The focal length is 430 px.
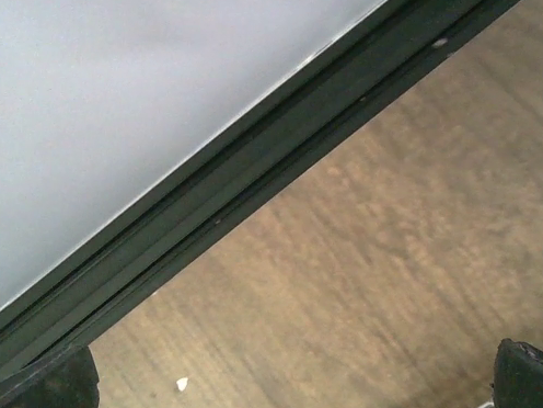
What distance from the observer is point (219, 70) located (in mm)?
254

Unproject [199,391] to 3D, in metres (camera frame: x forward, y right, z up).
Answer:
(0.249, -0.042, -0.109)

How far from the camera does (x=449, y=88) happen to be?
25.0 cm

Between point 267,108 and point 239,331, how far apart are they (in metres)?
0.153

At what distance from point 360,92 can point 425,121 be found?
48 mm

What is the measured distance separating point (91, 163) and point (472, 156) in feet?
0.721

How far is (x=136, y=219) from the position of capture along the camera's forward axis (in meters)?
0.303

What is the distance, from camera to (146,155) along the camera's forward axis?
0.274m

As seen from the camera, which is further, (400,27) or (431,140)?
(400,27)

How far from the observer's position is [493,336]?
0.765ft

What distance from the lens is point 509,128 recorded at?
0.801 ft

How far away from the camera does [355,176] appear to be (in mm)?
251

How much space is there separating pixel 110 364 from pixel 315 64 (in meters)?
0.238

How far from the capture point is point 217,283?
25.4 cm

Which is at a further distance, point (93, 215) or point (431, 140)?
point (93, 215)

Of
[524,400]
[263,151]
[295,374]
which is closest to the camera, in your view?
[524,400]

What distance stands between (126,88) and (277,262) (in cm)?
12.4

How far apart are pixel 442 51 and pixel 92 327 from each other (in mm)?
281

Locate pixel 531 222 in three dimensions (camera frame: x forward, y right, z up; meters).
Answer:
(0.237, 0.149, -0.010)

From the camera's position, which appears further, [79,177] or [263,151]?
[263,151]

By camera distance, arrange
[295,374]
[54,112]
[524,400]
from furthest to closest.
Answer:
[295,374], [54,112], [524,400]

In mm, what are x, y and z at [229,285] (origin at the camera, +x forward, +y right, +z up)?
(253, -25, -48)

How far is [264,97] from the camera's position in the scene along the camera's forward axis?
1.010ft
